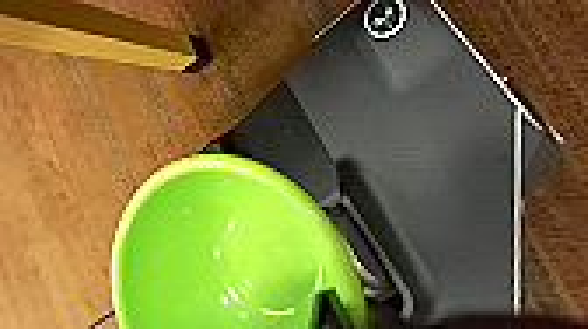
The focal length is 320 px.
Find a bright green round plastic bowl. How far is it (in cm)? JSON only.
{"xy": [229, 253], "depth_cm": 16.5}
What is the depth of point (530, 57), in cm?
56.0
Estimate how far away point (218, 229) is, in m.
0.162
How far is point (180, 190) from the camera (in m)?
0.146
